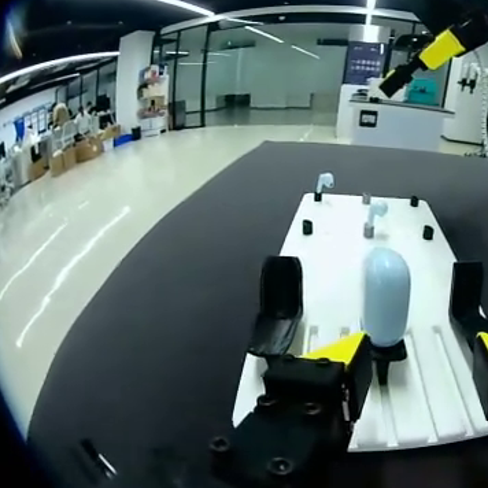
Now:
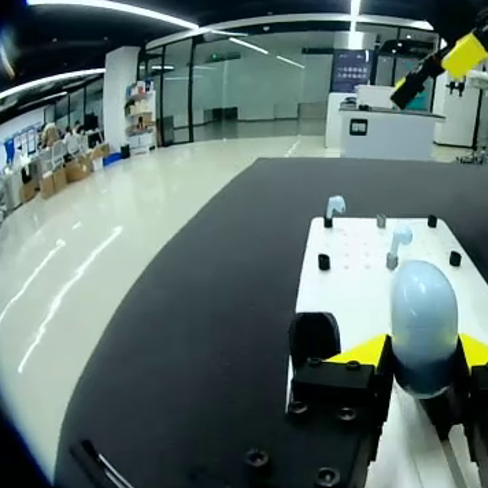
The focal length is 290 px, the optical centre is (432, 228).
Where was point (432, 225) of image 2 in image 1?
[414, 205]
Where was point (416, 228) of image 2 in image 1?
[395, 204]
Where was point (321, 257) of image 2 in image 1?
[305, 222]
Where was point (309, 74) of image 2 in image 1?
[323, 65]
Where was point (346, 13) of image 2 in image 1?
[361, 6]
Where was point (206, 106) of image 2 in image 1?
[219, 92]
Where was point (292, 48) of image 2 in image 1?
[307, 39]
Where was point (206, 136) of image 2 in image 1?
[217, 121]
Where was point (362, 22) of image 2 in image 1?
[377, 16]
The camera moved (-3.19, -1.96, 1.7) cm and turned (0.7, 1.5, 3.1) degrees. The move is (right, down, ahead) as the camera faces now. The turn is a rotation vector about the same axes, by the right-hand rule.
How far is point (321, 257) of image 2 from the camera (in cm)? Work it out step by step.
In image 1: (305, 222)
Lens distortion: too large to triangulate
Estimated depth: about 23.4 cm
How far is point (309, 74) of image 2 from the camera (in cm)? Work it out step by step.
In image 1: (323, 65)
Lens distortion: too large to triangulate
Estimated depth: about 399.0 cm
